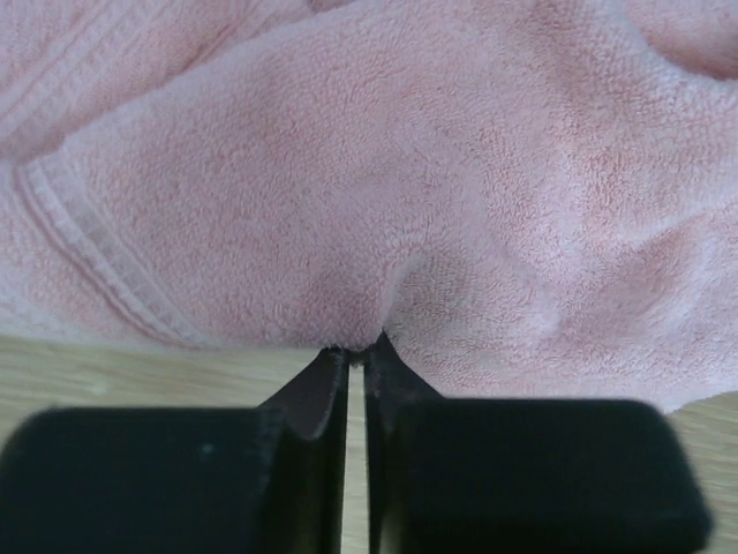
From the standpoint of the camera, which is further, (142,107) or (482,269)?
(482,269)

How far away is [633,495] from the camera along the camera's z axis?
0.030 m

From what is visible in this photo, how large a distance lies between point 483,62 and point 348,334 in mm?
92

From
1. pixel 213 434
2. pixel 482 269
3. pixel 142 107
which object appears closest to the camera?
pixel 213 434

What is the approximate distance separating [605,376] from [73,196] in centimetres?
18.0

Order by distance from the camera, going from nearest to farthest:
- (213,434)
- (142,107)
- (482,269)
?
(213,434) → (142,107) → (482,269)

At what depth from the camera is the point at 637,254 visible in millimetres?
158

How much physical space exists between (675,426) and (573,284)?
0.338 ft

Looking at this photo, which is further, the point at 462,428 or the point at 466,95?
the point at 466,95

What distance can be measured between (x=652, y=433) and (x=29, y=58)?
153 millimetres

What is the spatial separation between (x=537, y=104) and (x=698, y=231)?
7.4cm

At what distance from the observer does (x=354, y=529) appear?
18.9cm

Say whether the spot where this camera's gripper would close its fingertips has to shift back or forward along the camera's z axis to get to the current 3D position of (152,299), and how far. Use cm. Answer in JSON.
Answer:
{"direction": "back", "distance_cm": 1.8}

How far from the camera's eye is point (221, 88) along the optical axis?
124mm

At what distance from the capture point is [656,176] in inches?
5.86

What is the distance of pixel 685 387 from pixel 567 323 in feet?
0.193

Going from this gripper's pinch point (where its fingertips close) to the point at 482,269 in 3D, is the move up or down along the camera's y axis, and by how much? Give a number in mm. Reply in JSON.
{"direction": "up", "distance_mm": 21}

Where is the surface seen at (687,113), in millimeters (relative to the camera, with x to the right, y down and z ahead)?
(101, -53, 143)

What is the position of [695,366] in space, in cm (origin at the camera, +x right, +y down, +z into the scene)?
(11.9, 3.2, 16.4)

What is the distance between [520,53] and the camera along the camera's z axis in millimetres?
138

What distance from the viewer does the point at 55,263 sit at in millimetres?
124

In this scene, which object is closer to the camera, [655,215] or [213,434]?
[213,434]

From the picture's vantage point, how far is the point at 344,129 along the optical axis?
13.2 centimetres

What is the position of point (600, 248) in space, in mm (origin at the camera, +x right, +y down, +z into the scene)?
(79, -11, 155)

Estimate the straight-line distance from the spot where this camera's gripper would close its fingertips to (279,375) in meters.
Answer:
0.034

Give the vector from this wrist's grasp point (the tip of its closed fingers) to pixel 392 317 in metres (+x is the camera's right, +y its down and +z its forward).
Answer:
(0.010, -0.006, -0.008)

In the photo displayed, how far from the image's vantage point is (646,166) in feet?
0.486
